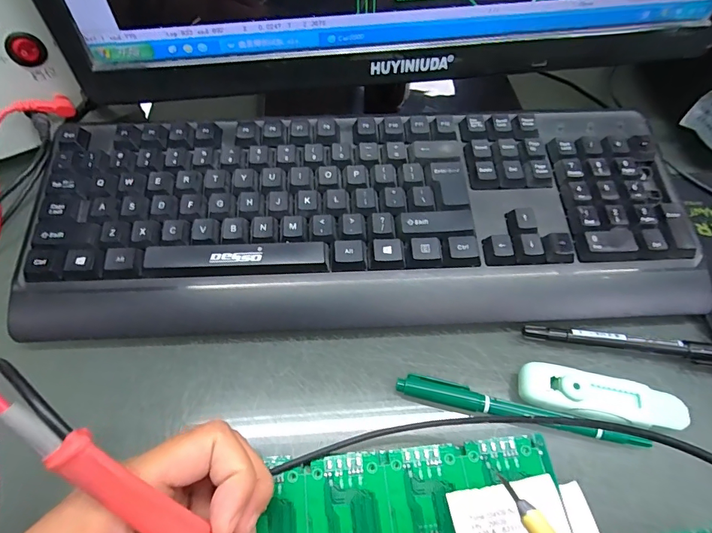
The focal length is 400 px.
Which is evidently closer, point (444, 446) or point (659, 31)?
point (444, 446)

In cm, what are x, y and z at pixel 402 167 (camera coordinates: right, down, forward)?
(3.2, -6.7, 28.0)

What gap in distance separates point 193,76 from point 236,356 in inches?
7.52

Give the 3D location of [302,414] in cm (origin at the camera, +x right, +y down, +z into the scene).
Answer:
(-3.1, 8.6, 22.9)

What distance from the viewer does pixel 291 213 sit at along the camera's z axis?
10.36 inches

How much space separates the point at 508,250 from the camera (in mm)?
256

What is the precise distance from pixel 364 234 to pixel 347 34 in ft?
0.42

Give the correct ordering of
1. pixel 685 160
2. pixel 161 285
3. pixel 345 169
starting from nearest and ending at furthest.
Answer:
pixel 161 285, pixel 345 169, pixel 685 160

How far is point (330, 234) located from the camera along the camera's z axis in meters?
0.26

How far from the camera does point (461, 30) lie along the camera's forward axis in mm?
270

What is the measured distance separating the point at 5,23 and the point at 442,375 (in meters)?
0.36

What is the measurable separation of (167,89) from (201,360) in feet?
0.61

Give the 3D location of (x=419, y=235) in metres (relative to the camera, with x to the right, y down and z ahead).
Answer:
(0.040, -0.019, 0.260)

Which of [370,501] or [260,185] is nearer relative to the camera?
[370,501]

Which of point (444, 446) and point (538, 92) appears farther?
point (538, 92)

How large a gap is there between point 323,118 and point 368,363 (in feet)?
0.58

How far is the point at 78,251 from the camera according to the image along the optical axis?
0.799 ft

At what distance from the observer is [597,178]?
0.929 ft

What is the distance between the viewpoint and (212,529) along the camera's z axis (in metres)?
0.15

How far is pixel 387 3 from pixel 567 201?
17.2cm

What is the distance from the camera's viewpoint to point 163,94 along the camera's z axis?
28.2 cm

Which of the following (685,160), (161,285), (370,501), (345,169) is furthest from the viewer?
(685,160)

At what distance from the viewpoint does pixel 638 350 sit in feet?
0.83
